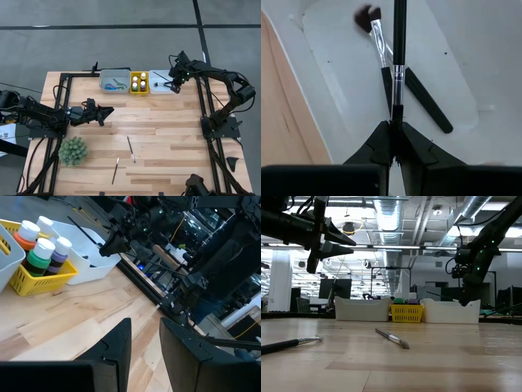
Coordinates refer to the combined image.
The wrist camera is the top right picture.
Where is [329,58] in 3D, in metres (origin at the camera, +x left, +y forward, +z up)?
(0.061, 0.169, 0.039)

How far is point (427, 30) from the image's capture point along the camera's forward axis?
17.6cm

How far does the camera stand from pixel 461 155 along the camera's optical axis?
168 millimetres

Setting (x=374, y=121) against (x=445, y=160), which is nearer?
(x=445, y=160)

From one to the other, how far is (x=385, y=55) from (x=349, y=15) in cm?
5.4

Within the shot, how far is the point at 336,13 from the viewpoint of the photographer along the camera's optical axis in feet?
0.558

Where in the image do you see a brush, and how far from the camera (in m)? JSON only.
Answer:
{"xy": [399, 54], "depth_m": 0.091}

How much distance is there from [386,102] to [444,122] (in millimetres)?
56

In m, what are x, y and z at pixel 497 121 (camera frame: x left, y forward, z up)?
(-0.099, 0.172, -0.022)

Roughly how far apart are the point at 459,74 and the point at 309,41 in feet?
0.496

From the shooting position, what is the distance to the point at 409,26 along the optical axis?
175 mm

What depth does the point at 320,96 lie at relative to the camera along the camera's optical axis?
0.169 meters

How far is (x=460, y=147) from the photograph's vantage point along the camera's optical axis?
0.551 ft

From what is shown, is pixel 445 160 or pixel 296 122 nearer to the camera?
pixel 445 160

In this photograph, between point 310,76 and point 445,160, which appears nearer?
point 445,160

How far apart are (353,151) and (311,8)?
0.147 metres

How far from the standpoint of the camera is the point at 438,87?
0.174 meters

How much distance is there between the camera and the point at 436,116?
16.6 centimetres
